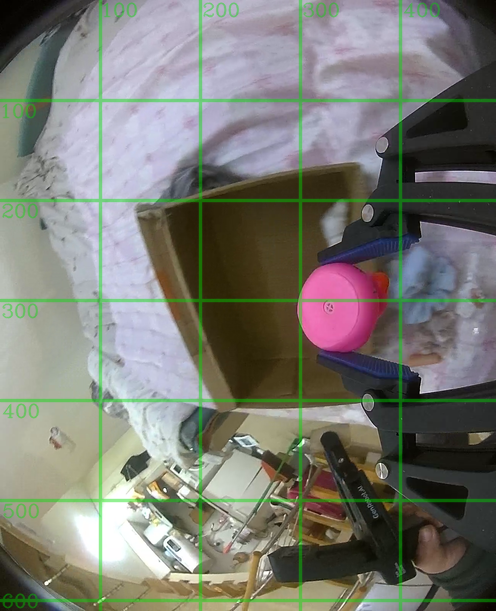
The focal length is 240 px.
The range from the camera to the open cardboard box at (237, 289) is 33.3 centimetres.
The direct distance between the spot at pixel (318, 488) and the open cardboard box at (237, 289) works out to 165.0 centimetres.
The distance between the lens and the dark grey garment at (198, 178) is 26.5 centimetres.
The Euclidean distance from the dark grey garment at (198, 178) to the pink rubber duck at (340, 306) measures 26.3 centimetres.
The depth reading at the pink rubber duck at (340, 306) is 9.9 centimetres.
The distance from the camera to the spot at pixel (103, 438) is 124.8 centimetres.
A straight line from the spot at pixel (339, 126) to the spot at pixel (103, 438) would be 204.8 centimetres long.
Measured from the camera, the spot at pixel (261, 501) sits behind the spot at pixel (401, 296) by 105.8 centimetres.
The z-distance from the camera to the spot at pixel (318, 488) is 126.1 centimetres.
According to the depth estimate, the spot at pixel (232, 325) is 33.2 centimetres from the camera.
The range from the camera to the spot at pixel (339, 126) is 18.9 centimetres.
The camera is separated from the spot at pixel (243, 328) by 36.4 centimetres.
